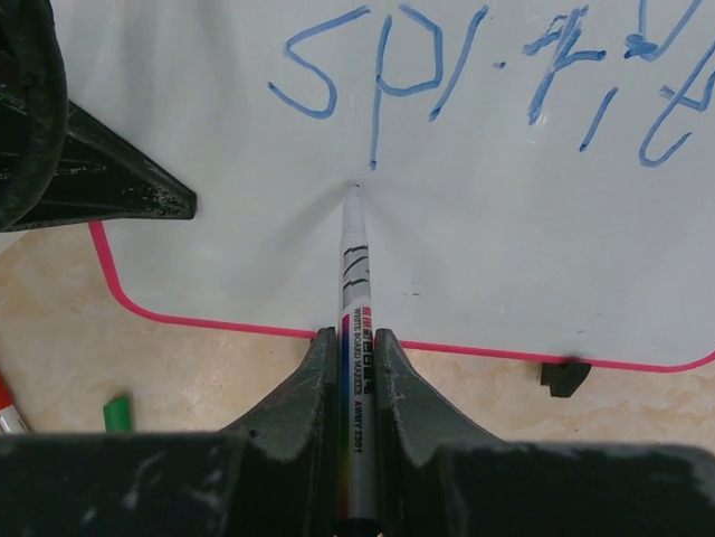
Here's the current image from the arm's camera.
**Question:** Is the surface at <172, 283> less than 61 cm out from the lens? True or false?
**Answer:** true

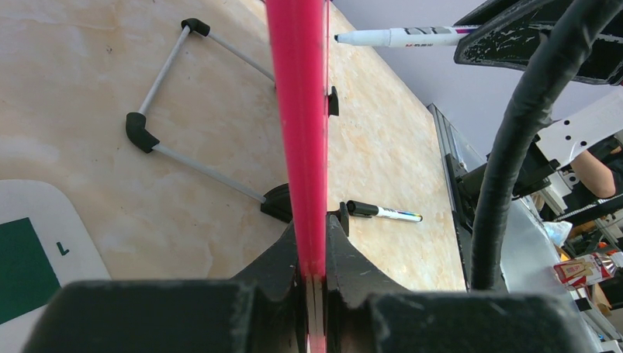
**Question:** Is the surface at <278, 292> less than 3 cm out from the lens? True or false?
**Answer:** false

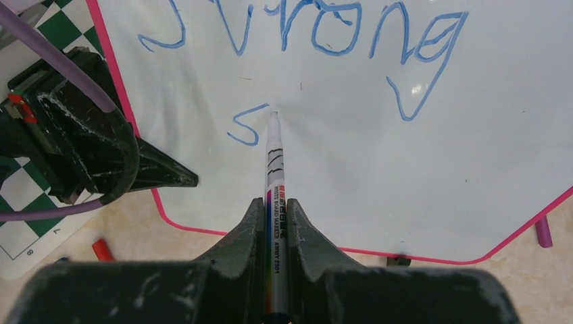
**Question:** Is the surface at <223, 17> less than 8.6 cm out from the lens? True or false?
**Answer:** false

